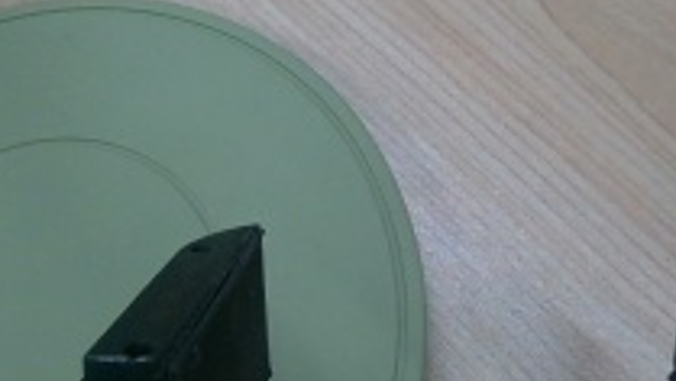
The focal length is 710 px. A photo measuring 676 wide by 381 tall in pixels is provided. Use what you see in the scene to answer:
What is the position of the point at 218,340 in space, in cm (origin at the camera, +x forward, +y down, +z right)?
(7.8, 1.6, -1.3)

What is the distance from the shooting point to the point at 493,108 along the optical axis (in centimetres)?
16.5

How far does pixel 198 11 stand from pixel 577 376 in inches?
4.77

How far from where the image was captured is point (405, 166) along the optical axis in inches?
6.46

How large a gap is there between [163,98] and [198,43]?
1.6cm

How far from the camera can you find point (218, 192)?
153 mm

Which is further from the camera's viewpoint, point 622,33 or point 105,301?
point 622,33

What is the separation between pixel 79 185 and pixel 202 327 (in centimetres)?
9.8

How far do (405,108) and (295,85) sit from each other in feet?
0.087

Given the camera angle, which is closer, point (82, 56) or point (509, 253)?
point (509, 253)

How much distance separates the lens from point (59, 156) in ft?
0.541

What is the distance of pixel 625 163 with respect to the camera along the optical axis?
0.155 meters

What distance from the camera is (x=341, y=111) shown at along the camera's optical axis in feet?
0.525

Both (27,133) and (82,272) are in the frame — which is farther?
(27,133)

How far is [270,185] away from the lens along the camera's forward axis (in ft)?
0.500

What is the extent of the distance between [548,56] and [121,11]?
0.104m

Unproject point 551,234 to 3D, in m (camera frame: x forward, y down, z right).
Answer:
(0.152, 0.010, 0.048)

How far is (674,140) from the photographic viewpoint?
6.09 inches

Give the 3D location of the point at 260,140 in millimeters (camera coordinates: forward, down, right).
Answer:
(159, -11, -17)

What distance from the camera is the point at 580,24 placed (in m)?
0.169
